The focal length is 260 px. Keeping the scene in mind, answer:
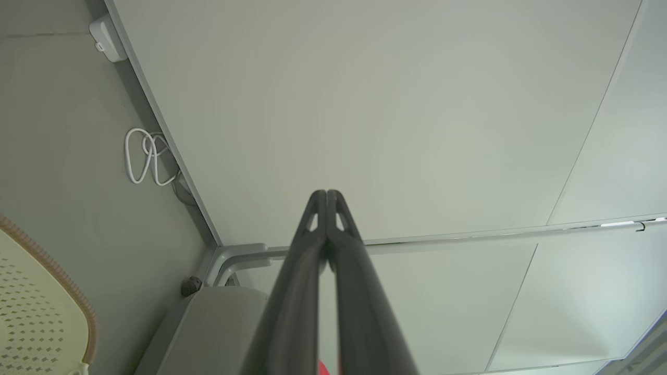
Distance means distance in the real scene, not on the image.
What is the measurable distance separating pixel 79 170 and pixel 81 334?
345mm

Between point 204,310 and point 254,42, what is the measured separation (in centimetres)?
67.8

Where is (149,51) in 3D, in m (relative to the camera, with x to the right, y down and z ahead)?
(-0.447, -0.310, 0.602)

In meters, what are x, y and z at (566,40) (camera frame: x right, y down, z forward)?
(0.558, -0.333, 0.583)

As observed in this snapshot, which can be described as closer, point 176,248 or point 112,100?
point 112,100

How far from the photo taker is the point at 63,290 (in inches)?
13.45

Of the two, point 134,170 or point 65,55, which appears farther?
point 134,170

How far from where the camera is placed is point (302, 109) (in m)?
0.68

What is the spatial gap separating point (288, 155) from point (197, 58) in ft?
1.09

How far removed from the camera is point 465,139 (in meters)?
0.72

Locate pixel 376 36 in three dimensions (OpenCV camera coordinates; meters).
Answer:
(0.100, -0.332, 0.587)

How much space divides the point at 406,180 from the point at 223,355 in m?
0.66

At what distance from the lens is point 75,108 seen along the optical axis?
1.724 feet

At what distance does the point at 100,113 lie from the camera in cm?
58.6

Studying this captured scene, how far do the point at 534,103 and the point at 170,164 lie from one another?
1090 mm

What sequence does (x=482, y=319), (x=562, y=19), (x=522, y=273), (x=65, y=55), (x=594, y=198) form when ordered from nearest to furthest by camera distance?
(x=65, y=55), (x=562, y=19), (x=594, y=198), (x=522, y=273), (x=482, y=319)

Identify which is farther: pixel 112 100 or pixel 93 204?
pixel 112 100

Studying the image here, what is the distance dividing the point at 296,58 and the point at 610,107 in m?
0.85

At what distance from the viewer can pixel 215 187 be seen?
2.680ft

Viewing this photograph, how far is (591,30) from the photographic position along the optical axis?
57.0 cm

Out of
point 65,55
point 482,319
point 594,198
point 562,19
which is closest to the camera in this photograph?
point 65,55

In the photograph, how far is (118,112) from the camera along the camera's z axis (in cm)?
64.0

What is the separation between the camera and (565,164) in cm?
75.6
